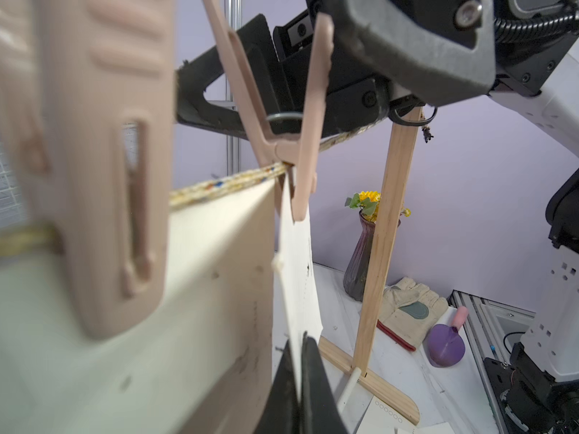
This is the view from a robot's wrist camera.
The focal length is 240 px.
**For this image, determine the depth of the purple funnel at [445, 345].**
508 millimetres

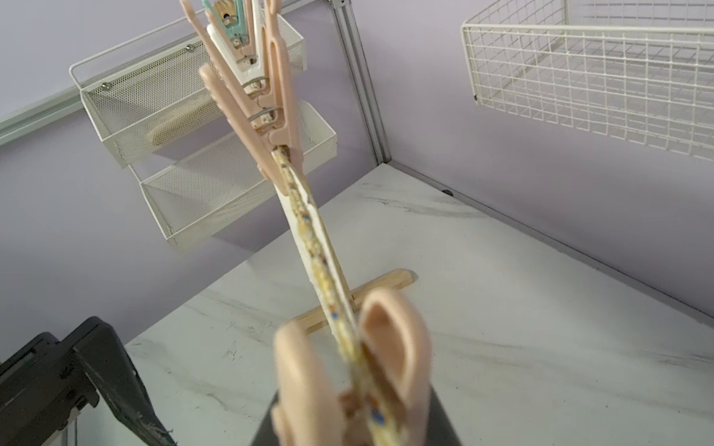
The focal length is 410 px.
**For this image, determine the depth of pixel [460, 304].**
625 millimetres

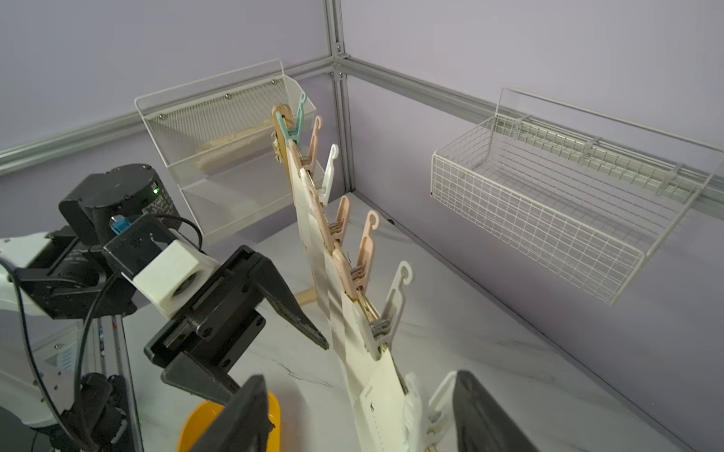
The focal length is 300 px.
**For this image, determine the depth of pixel [243, 425].**
79 millimetres

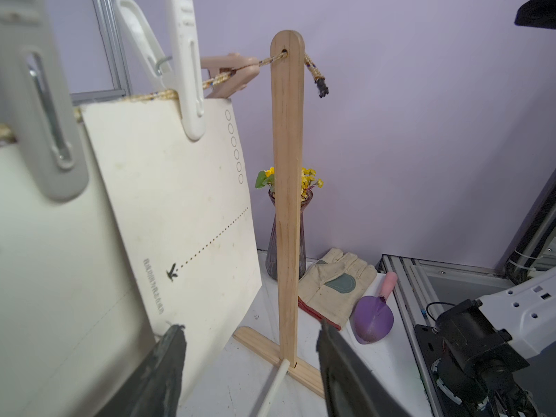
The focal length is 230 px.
**For this image, determine the depth of the end card at [178, 202].**
113 millimetres

